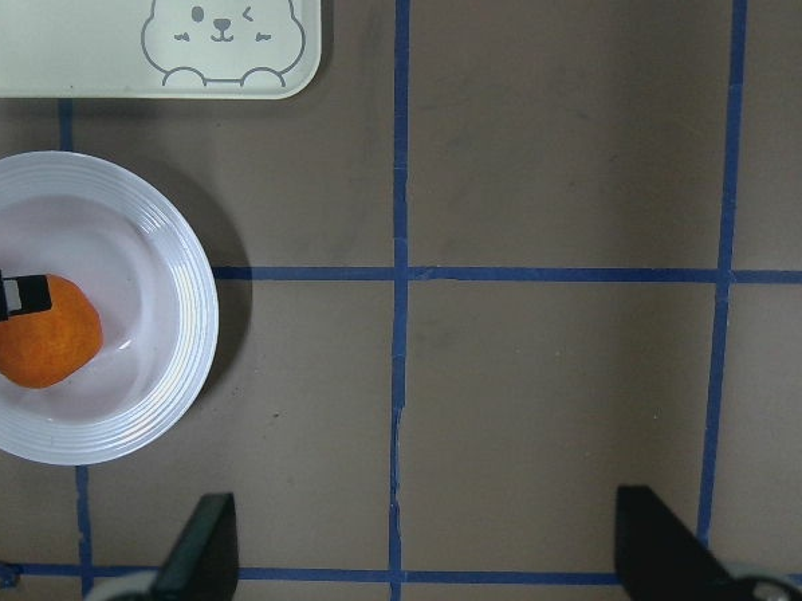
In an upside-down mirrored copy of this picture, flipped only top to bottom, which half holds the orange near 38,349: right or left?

Left.

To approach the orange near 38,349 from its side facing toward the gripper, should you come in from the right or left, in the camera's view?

Right.

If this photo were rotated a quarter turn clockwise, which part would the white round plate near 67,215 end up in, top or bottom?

Top.

